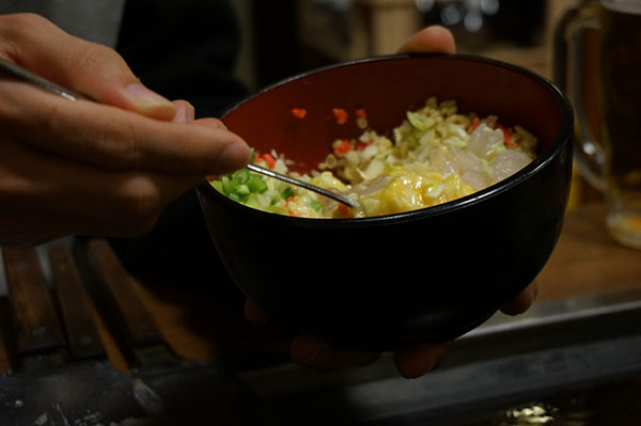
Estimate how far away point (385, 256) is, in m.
0.584
